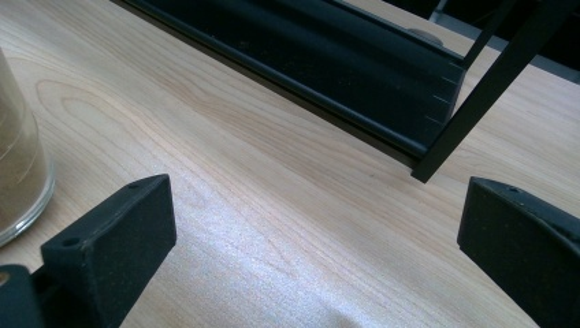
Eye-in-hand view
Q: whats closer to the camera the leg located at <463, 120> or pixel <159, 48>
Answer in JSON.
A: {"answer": "leg located at <463, 120>"}
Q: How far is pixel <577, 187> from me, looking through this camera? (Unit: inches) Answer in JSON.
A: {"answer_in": 11.2}
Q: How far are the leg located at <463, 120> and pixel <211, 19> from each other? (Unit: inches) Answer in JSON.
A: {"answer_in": 10.6}
